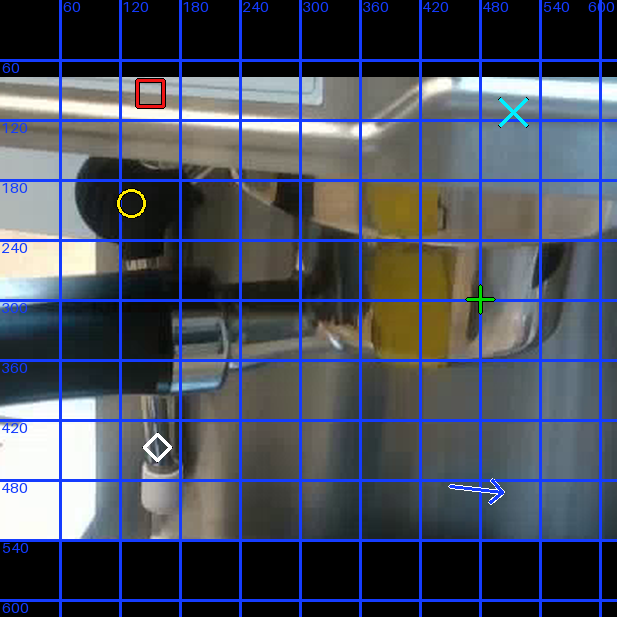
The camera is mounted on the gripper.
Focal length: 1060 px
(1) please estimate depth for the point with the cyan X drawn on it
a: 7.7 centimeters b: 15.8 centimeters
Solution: b
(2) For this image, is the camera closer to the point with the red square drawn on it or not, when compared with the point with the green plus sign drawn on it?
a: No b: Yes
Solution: b
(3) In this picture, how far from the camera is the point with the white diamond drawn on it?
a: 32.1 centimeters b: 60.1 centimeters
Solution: a
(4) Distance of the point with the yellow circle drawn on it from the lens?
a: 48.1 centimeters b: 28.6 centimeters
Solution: b
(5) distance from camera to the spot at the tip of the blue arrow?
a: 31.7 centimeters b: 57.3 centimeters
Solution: a
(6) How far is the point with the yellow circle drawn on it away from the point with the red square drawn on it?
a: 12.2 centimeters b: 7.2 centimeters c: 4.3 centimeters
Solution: a
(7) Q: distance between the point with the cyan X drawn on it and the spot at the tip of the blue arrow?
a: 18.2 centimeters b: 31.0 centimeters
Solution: a
